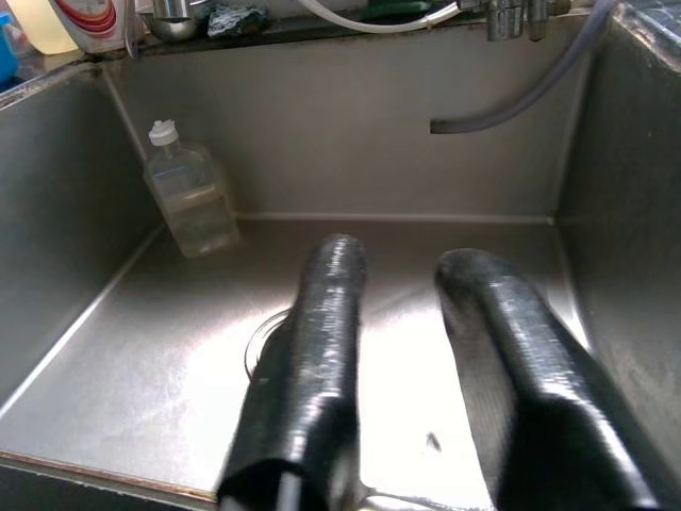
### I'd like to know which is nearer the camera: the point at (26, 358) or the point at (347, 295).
point at (347, 295)

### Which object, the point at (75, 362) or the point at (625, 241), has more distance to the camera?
point at (75, 362)

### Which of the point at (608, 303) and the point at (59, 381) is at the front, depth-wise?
point at (608, 303)

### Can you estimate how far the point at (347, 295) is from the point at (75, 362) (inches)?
18.1

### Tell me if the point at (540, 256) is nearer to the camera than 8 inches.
no

